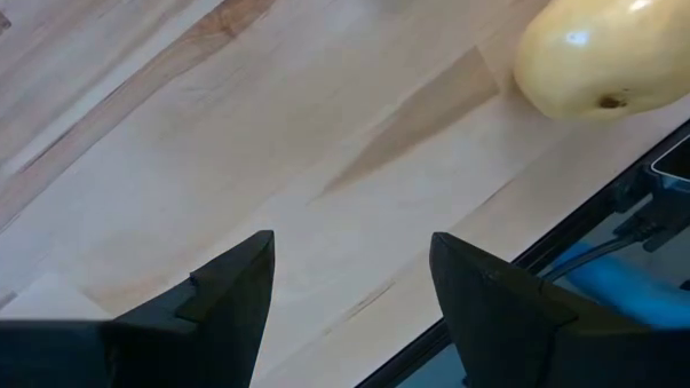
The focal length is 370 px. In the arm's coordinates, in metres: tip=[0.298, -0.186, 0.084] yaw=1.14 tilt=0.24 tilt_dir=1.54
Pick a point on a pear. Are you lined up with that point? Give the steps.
Pear: pixel (604, 50)
Going straight down, the gripper lands at: (306, 177)
Error right in the picture ≈ 0.115 m
Error up in the picture ≈ 0.062 m
Picture right, in the arm's axes = (cos(yaw), sin(yaw)) = (cos(1.14), sin(1.14)) = (0.418, 0.909)
Picture up, in the arm's axes = (-sin(yaw), cos(yaw)) = (-0.909, 0.418)
Move = error right · picture right + error up · picture up = 0.115 · (0.418, 0.909) + 0.062 · (-0.909, 0.418) = (-0.008, 0.130) m
Target = tip + move = (0.298, -0.186) + (-0.008, 0.130) = (0.290, -0.056) m
Length of the move = √((-0.008)² + 0.130²) = 0.130 m
Lined up (within 0.02 m)? 0.130 ≥ 0.02, so no
